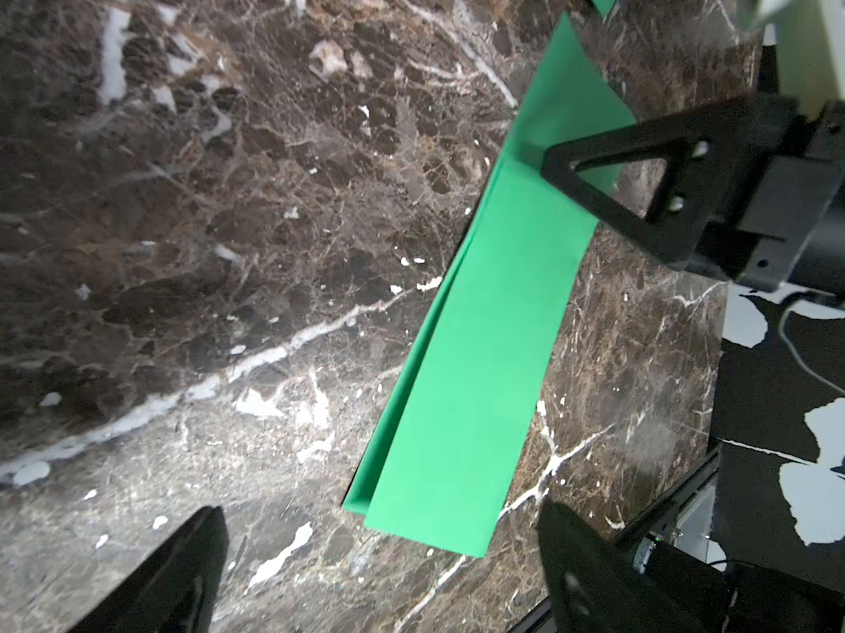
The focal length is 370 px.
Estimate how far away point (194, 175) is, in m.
0.12
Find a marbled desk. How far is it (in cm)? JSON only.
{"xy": [144, 278], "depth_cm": 11.9}
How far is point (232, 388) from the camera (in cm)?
13.8
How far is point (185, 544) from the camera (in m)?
0.08
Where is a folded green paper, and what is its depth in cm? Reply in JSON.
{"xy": [480, 363], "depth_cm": 21.8}
